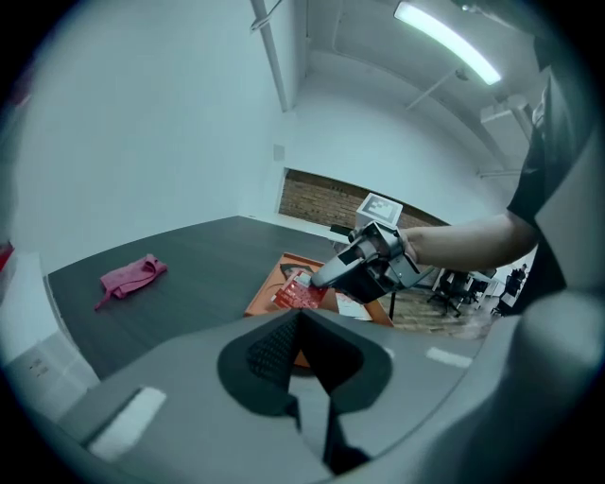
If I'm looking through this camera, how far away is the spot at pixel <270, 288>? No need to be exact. 9 in
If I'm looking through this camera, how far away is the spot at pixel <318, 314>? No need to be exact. 4 in
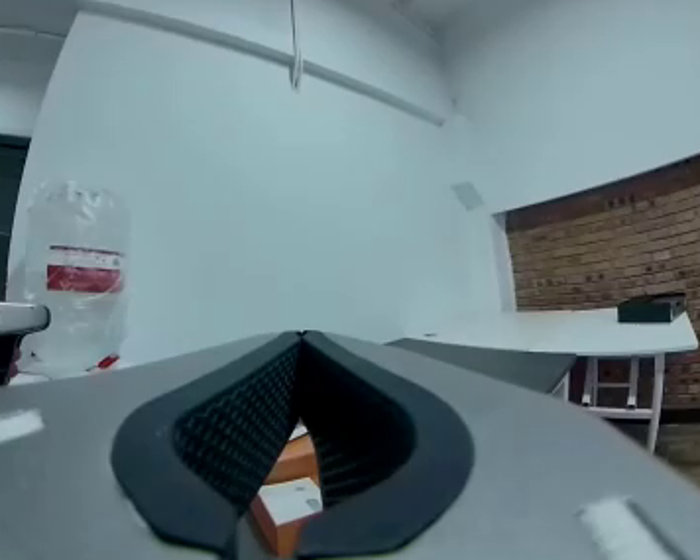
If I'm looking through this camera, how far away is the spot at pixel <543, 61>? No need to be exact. 53 in
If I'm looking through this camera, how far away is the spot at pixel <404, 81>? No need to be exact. 61 in
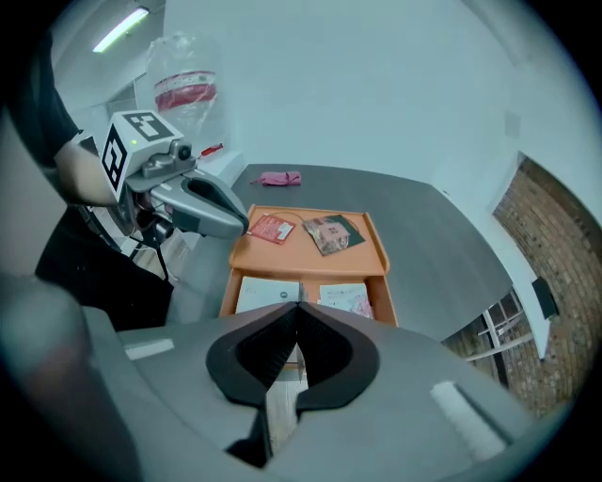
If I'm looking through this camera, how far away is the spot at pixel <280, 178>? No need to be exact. 20 in
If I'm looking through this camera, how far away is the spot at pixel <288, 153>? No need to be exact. 26 in
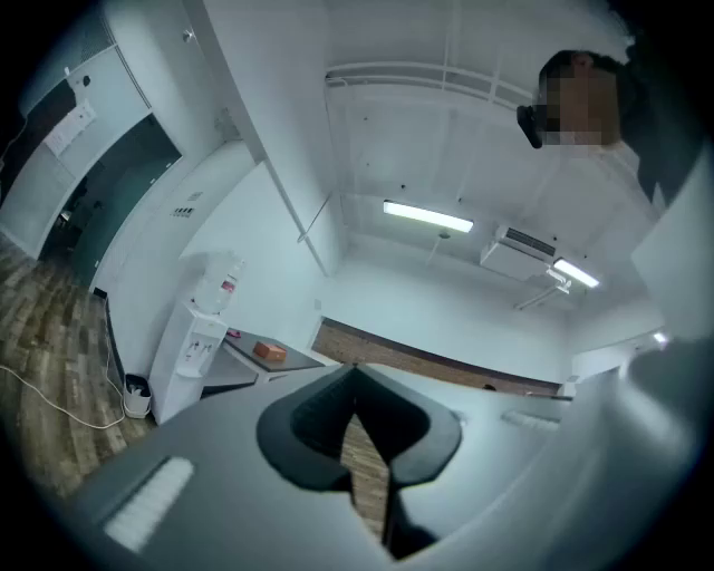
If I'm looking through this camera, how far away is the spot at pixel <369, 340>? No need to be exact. 110 in
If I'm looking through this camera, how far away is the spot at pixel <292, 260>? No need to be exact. 78 in
